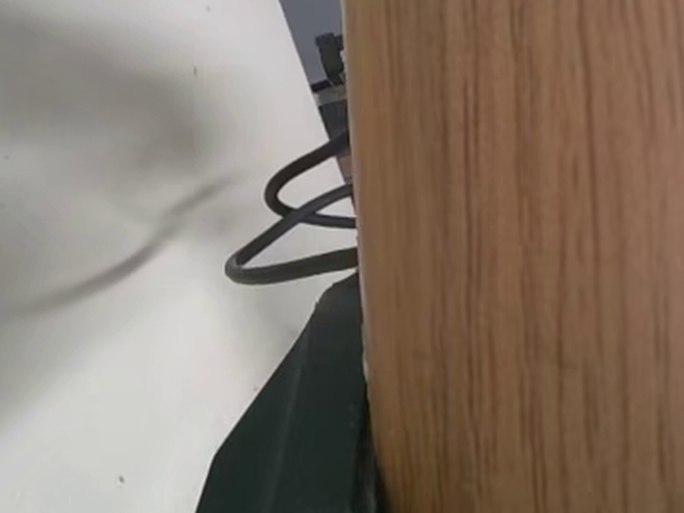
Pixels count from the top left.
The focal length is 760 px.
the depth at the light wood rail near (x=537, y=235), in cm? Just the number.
5.8

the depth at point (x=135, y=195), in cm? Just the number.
30.0

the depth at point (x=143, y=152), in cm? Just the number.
31.6

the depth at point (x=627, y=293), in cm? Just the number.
5.6

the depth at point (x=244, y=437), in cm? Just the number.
6.9

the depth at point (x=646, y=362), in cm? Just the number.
5.6

